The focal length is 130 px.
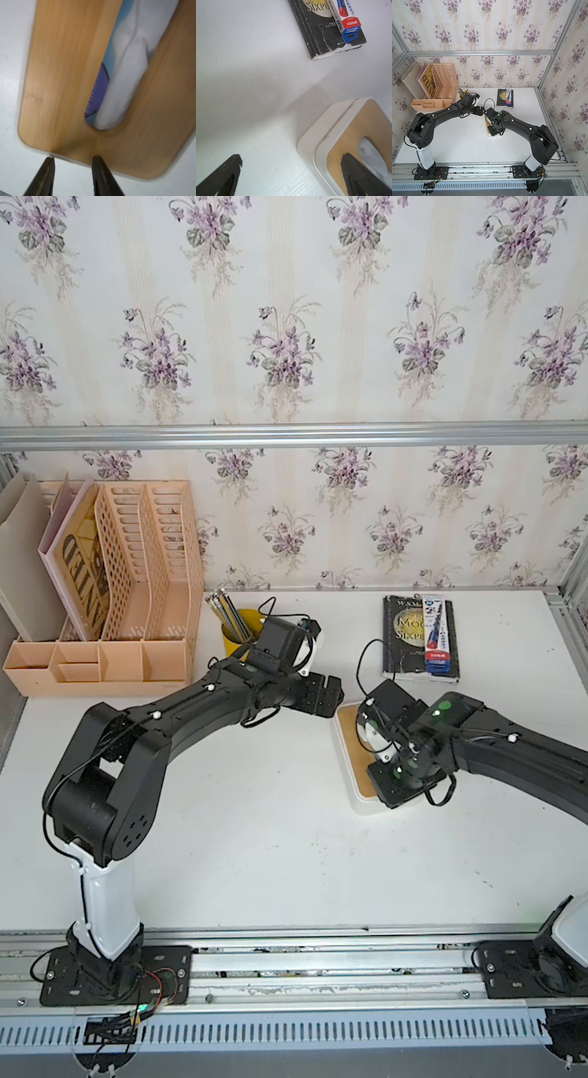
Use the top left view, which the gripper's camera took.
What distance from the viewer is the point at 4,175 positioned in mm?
179

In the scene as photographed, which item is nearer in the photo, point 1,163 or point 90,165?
point 90,165

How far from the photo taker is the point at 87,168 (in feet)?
0.635

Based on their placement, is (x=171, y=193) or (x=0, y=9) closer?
(x=0, y=9)

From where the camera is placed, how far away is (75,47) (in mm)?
85

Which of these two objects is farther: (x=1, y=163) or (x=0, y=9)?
(x=1, y=163)

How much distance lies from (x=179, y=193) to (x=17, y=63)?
0.286 m

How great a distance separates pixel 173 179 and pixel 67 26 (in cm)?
23.9

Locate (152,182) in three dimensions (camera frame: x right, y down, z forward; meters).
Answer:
(0.077, 0.115, 0.214)

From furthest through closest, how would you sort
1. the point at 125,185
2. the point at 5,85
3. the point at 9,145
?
the point at 125,185
the point at 9,145
the point at 5,85

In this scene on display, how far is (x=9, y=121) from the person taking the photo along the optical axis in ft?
0.500

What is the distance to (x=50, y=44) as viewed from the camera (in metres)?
0.086

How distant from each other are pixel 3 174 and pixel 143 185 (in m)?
0.214

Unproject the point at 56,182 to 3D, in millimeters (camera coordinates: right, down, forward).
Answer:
(-65, 122, 195)

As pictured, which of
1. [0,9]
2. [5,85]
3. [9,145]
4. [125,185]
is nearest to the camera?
[0,9]

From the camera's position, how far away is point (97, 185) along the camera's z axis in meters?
0.077

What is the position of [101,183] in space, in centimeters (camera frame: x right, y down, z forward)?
(0.1, 4.3, 7.4)

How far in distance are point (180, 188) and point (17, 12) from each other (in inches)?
12.10

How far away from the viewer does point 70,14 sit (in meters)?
0.077

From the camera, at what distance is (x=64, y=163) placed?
0.186 meters

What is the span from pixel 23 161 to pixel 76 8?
0.645ft

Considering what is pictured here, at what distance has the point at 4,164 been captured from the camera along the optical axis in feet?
0.566
